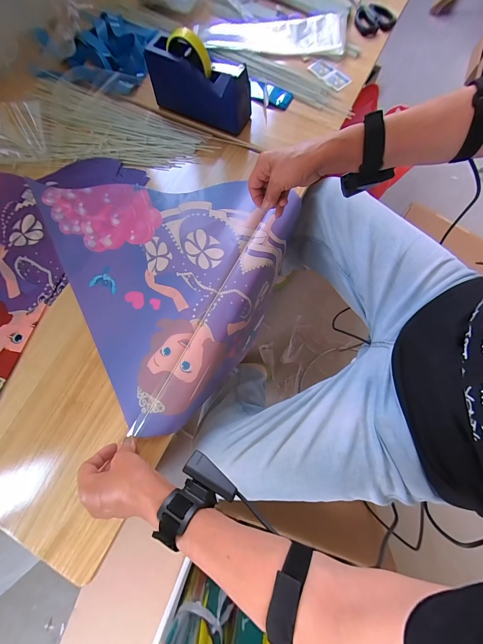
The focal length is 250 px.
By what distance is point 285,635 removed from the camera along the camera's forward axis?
0.625 ft

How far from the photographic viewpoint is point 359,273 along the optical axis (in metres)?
0.487

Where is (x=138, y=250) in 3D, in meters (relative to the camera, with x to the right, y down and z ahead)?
(-0.195, -0.136, 0.472)

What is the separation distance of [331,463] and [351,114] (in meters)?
0.681

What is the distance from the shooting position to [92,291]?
45.0 cm

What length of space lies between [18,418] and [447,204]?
4.438 ft

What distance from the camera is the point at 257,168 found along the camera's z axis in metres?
0.373

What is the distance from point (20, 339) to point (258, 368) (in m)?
0.609

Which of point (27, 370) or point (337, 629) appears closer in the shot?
point (337, 629)

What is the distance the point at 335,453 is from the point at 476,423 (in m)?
0.193

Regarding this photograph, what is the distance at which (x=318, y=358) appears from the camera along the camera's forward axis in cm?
91.5

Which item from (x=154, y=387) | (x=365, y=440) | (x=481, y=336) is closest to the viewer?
(x=481, y=336)

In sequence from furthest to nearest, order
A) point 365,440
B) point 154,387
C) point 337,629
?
point 154,387, point 365,440, point 337,629

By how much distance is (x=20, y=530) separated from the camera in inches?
14.01

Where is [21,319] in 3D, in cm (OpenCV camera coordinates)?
(-38.4, -0.5, 43.6)

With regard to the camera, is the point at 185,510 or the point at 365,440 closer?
the point at 185,510

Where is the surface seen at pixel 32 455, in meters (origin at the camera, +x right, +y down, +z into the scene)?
(-0.321, 0.206, 0.383)

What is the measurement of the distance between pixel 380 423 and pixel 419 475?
0.259 ft

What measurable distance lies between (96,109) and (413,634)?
35.09 inches

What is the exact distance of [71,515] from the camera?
365mm

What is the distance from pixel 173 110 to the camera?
1.782 ft

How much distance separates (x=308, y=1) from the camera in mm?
604

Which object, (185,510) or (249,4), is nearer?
(185,510)
